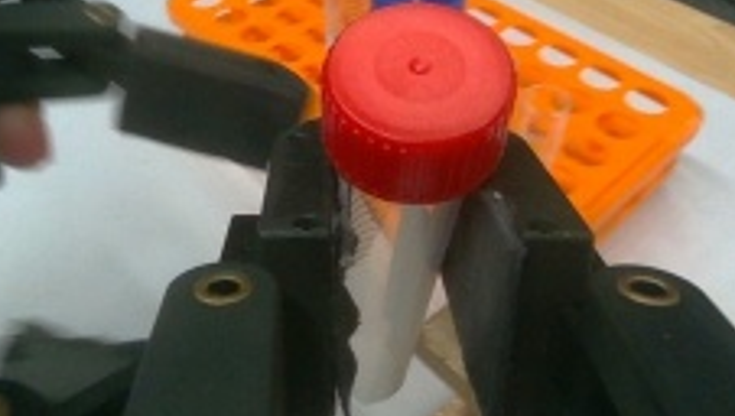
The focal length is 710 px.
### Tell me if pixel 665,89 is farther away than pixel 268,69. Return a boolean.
True

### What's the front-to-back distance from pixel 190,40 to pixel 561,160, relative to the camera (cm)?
13.3 cm.

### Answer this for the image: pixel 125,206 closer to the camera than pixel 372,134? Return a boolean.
False

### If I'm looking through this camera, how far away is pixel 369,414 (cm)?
26.2 cm.

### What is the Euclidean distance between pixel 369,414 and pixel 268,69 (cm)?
15.2 cm.

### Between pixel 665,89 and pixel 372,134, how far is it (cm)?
27.8 cm.

